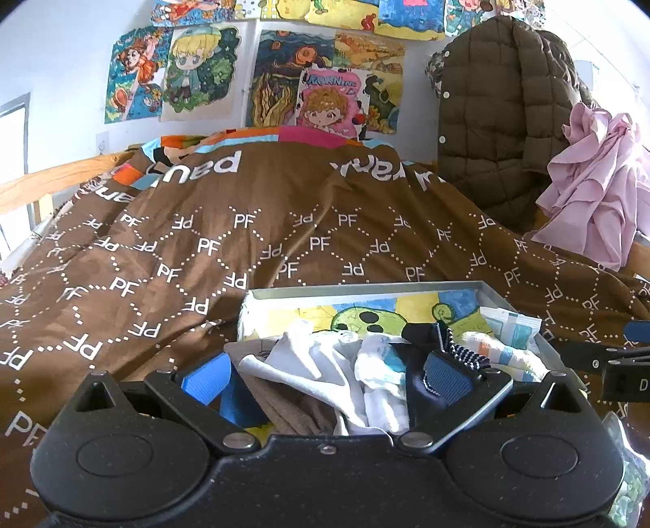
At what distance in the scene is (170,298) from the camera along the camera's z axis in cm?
33.8

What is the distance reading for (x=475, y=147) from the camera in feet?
2.22

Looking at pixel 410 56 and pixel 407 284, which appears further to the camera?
pixel 410 56

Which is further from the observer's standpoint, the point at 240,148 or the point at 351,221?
the point at 240,148

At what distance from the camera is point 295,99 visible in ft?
2.88

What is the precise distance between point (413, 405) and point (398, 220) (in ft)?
1.18

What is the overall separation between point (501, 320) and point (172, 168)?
62.7 centimetres

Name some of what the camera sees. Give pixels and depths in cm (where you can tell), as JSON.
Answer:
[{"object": "pastel striped sock", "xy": [500, 349], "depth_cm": 24.1}, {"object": "pink garment", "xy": [597, 175]}, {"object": "shallow grey box", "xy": [366, 288], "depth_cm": 40.9}, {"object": "navy striped sock", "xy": [451, 345]}, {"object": "olive puffer jacket", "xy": [496, 114], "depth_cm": 60.3}, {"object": "beige sock", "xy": [293, 414], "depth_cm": 20.4}]

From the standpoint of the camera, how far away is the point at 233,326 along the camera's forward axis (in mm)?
338

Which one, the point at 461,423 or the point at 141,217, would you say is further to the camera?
the point at 141,217

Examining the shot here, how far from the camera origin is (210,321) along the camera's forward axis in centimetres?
32.4

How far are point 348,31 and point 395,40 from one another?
0.17m

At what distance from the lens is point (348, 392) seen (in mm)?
208

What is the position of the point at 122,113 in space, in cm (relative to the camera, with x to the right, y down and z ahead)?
(-73.8, -59.6, 77.6)

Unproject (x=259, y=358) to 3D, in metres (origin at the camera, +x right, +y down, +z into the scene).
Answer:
(-0.058, 0.066, 0.244)

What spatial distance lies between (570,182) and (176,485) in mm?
704

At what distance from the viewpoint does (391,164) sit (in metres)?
0.59

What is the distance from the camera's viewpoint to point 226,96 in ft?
2.74
